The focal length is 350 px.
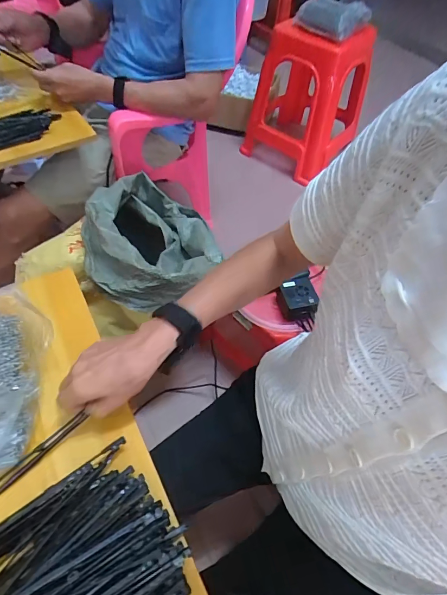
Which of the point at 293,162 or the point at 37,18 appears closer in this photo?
the point at 37,18

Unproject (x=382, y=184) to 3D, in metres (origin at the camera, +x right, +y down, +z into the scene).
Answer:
(0.106, -0.075, 0.233)

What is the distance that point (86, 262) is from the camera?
62.4cm

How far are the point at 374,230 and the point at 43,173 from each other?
2.661ft

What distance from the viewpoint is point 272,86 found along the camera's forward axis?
59.89 inches

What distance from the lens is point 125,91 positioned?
753 mm

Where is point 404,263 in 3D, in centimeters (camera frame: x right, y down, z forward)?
(11.6, -2.2, 22.5)

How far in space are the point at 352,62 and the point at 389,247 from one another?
4.393ft

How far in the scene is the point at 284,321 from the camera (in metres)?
0.766

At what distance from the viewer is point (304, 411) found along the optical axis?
33.4 cm

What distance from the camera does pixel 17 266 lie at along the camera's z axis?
28.62 inches

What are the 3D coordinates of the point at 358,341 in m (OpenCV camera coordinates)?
(0.100, 0.032, 0.261)

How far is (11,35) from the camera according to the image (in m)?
0.720

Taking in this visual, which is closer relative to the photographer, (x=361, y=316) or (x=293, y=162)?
(x=361, y=316)

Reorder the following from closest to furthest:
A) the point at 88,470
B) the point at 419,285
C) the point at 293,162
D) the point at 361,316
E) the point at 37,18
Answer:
the point at 419,285 < the point at 361,316 < the point at 88,470 < the point at 37,18 < the point at 293,162

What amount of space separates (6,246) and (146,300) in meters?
0.451

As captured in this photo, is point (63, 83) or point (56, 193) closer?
point (63, 83)

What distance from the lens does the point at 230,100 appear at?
4.780ft

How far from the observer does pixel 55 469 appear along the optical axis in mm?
381

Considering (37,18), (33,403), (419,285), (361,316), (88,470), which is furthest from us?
(37,18)

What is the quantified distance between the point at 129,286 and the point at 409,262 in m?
0.459

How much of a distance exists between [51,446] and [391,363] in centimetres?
36.1

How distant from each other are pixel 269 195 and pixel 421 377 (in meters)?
2.077
